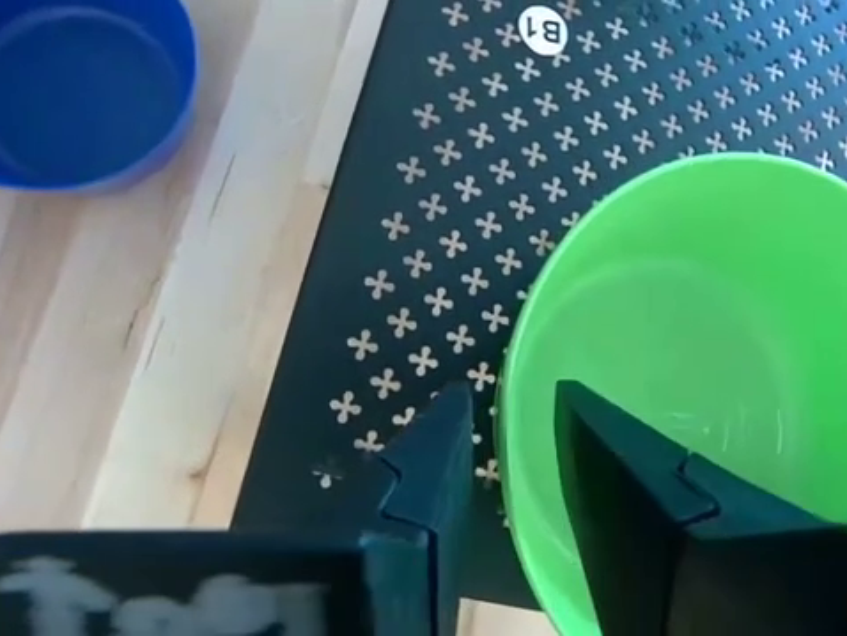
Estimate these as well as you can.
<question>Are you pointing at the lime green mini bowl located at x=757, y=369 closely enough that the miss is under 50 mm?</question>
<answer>no</answer>
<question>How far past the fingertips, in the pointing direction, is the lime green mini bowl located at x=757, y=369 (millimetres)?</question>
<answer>The fingertips would come level with the lime green mini bowl located at x=757, y=369 after a forward move of 50 mm.</answer>
